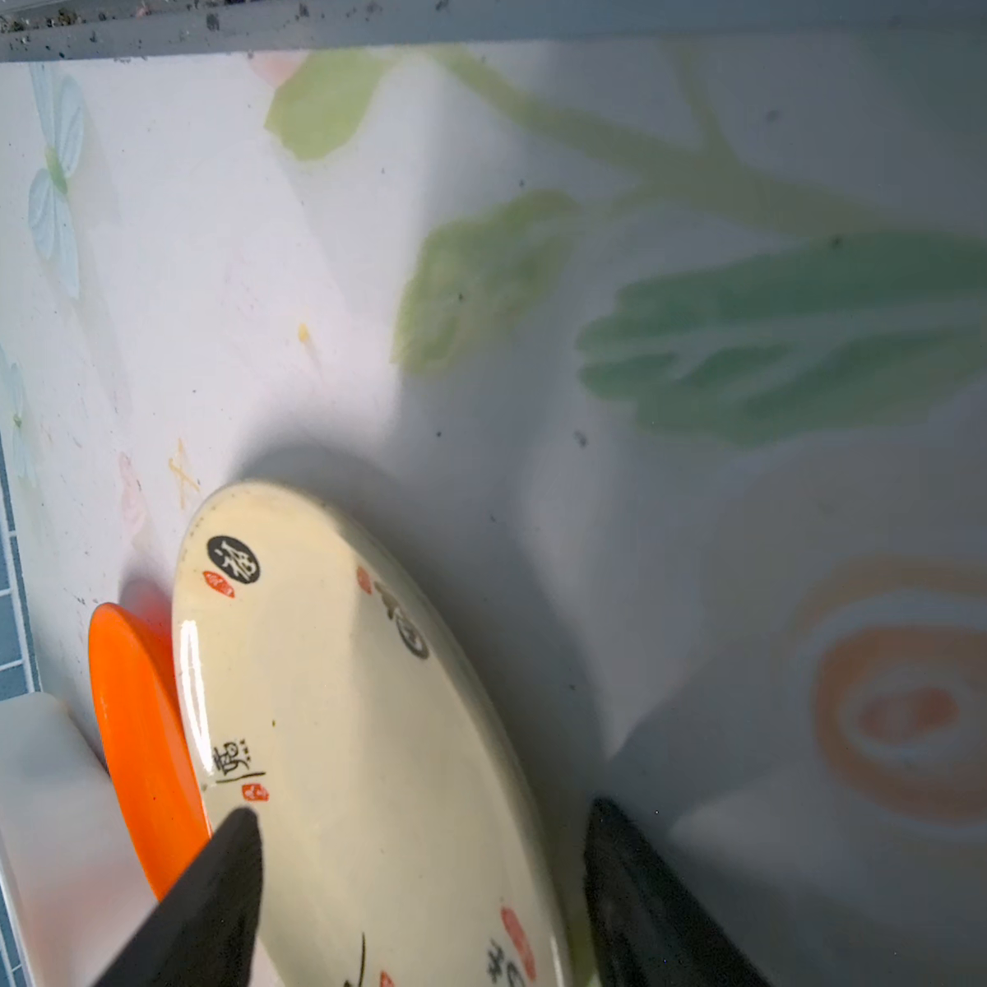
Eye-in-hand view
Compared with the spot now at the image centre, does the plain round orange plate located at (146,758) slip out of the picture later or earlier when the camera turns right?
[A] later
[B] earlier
B
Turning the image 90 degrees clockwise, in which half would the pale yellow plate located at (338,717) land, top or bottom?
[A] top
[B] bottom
A
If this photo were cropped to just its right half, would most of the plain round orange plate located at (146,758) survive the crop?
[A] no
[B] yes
A
